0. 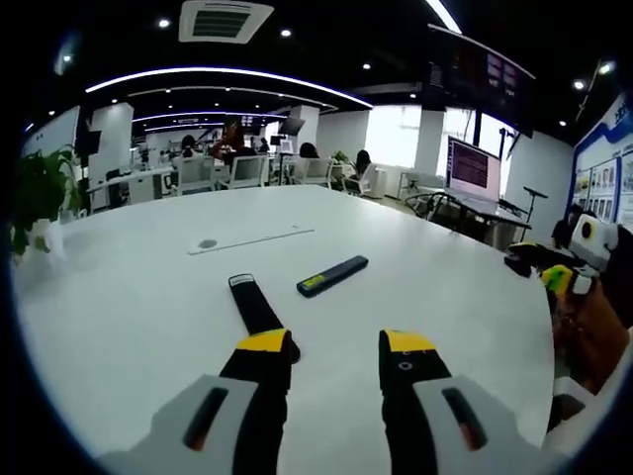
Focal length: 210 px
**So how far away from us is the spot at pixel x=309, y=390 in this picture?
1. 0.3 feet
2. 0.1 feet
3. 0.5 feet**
3

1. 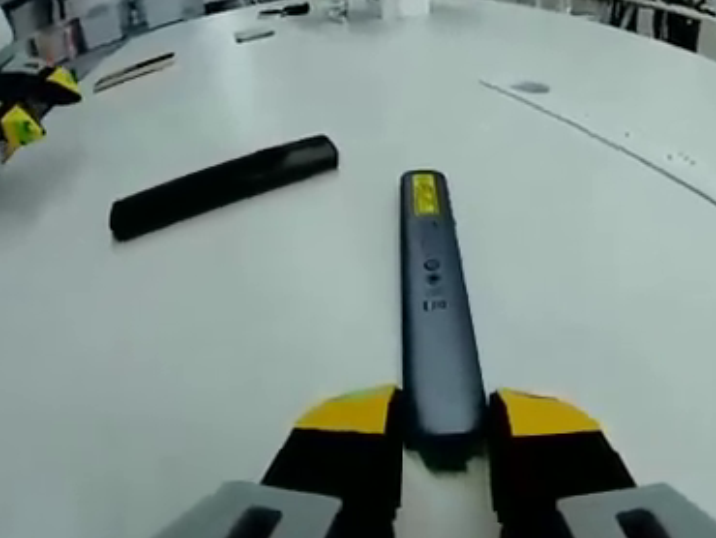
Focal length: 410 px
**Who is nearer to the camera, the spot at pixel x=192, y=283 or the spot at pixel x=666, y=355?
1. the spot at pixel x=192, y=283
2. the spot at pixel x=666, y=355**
2

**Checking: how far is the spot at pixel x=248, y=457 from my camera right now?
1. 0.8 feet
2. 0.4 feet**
2

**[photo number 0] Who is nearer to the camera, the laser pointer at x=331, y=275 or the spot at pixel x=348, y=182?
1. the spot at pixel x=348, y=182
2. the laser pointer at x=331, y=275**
2

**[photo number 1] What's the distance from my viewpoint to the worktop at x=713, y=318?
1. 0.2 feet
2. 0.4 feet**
2

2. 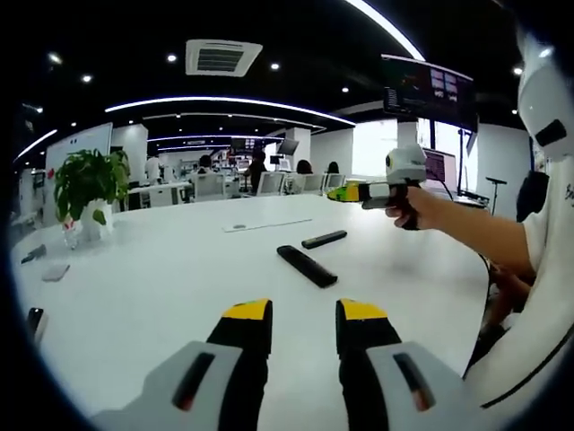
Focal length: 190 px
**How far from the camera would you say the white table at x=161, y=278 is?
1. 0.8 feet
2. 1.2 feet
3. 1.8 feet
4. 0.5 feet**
1

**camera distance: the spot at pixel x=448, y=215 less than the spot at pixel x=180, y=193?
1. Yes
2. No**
1

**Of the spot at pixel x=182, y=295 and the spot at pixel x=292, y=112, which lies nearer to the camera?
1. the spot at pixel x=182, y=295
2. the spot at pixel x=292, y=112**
1

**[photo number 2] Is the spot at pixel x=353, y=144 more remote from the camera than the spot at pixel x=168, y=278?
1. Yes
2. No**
1

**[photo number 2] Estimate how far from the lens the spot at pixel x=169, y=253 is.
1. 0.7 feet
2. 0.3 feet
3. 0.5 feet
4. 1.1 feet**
4

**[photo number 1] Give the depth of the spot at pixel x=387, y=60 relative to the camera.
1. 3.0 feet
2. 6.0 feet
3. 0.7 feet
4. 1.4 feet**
4

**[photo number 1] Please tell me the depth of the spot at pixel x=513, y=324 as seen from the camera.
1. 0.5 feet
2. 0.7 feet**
1

